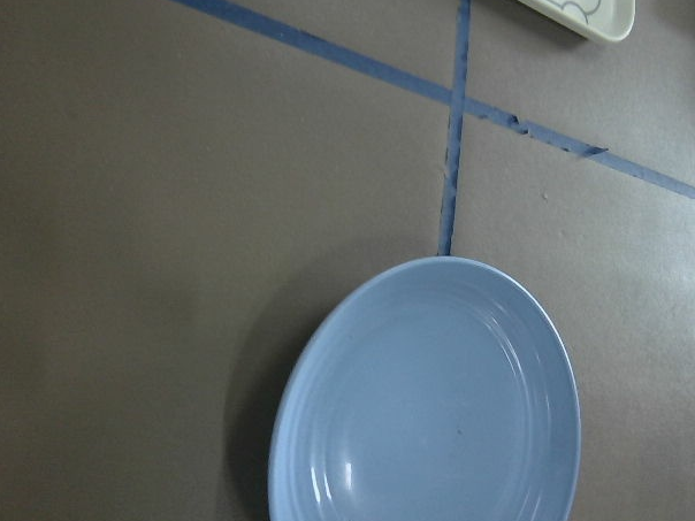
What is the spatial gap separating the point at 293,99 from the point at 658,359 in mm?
336

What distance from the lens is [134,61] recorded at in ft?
0.838

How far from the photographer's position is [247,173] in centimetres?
27.9

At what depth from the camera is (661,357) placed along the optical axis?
413 mm

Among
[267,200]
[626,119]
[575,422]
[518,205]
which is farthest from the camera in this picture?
[626,119]

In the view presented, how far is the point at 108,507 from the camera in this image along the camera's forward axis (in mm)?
230

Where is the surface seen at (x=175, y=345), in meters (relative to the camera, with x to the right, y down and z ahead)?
(-0.081, 0.040, 0.253)

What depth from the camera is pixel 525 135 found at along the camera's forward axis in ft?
1.227

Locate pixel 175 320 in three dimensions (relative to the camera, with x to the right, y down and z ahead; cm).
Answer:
(-8.2, 2.8, 25.4)

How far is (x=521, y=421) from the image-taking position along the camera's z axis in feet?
1.080

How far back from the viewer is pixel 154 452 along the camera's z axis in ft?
0.795

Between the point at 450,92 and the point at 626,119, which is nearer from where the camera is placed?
the point at 450,92

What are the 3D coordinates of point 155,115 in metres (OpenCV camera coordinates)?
(-0.093, -0.070, 0.259)

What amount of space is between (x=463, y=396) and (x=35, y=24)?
0.947 ft

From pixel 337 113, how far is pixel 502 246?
0.139 m

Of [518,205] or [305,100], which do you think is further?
[518,205]

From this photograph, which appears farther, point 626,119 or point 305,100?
point 626,119

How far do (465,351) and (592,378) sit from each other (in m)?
0.121

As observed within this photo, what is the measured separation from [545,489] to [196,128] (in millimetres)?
290

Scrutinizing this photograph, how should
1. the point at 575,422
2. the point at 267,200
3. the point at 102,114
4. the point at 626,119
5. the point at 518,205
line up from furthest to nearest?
the point at 626,119
the point at 518,205
the point at 575,422
the point at 267,200
the point at 102,114

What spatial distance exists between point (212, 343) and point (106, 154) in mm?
101

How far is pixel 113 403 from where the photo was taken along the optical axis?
237 millimetres

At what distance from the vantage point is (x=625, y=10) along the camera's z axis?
41.9 cm
